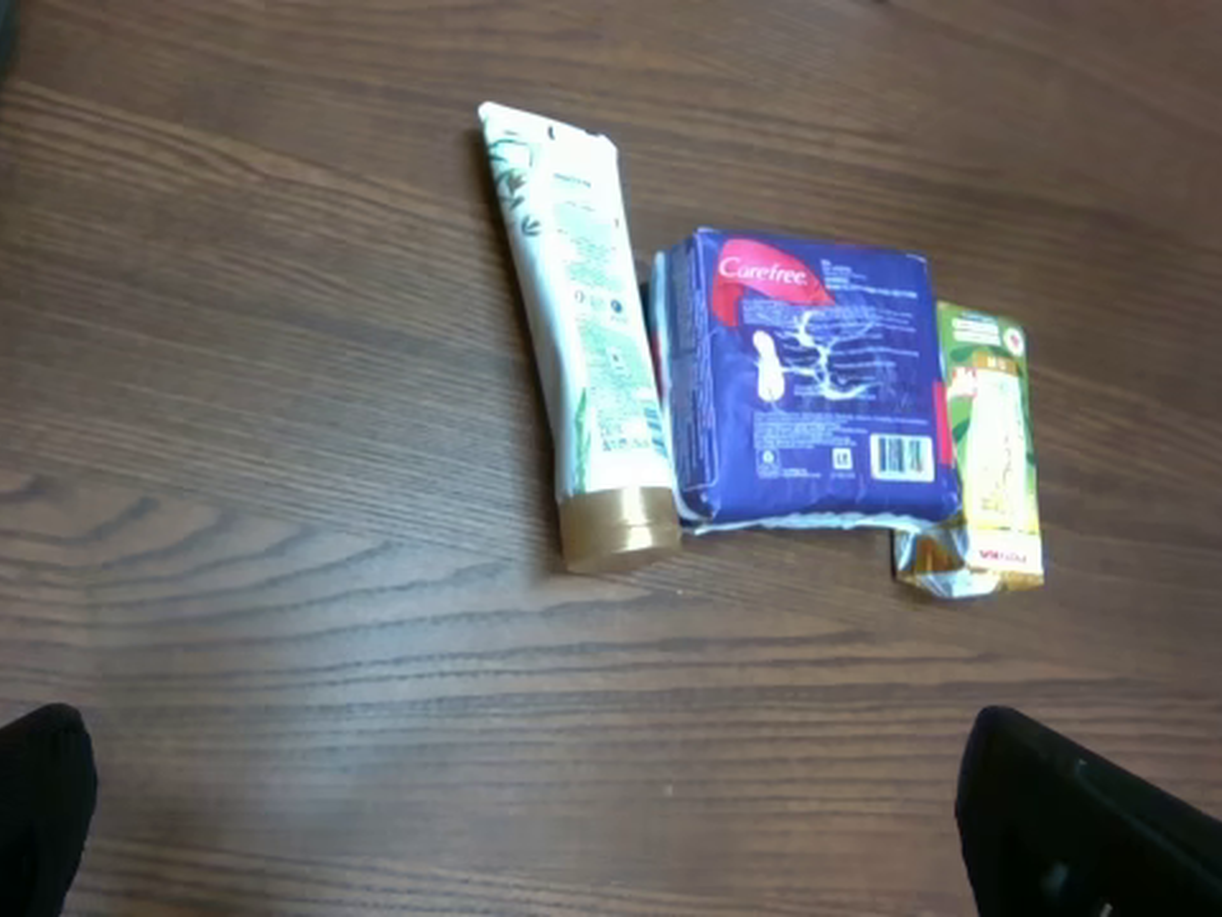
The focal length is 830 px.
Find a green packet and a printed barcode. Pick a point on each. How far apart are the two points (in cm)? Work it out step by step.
Green packet: at (971, 556), depth ≈ 37.0 cm
Printed barcode: at (902, 454), depth ≈ 35.0 cm
Difference across the image ≈ 6.1 cm
Depth difference = 37.0 - 35.0 = 2.0 cm
Distance = sqrt(difference across the image^2 + depth difference^2) = sqrt(6.1^2 + 2.0^2) = 6.4 cm
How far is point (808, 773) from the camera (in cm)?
36.5
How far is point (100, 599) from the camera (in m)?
0.307
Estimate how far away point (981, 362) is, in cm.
39.1
